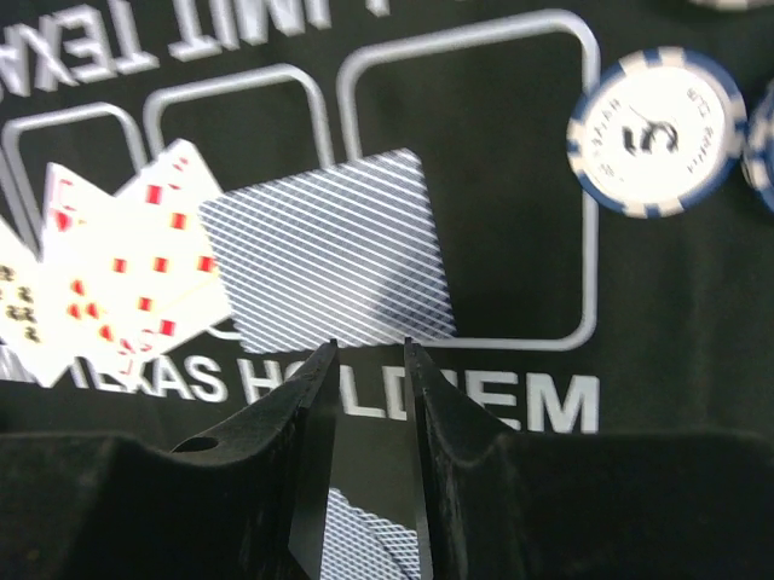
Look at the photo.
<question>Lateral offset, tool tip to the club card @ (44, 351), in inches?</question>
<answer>6.7 left</answer>
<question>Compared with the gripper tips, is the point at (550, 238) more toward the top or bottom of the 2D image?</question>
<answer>top</answer>
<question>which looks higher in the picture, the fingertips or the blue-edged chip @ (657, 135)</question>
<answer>the blue-edged chip @ (657, 135)</answer>
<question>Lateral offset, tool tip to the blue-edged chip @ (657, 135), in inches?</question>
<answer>2.9 right</answer>
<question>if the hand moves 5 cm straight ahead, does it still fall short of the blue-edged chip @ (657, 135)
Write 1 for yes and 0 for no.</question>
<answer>0</answer>
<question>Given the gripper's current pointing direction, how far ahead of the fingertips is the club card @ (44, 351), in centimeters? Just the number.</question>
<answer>5.1</answer>
